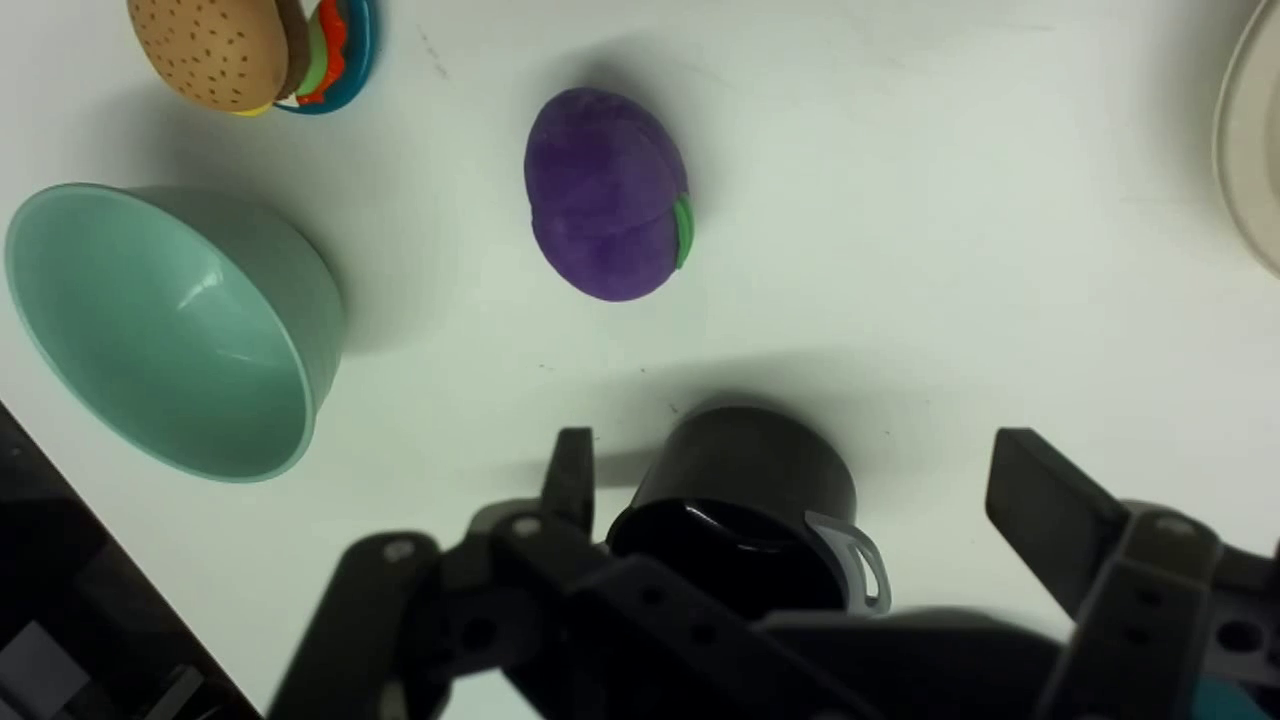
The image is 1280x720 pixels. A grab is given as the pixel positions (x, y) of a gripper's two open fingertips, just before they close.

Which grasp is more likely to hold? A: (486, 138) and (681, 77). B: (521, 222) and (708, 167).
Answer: B

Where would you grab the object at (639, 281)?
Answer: [[511, 147], [701, 248]]

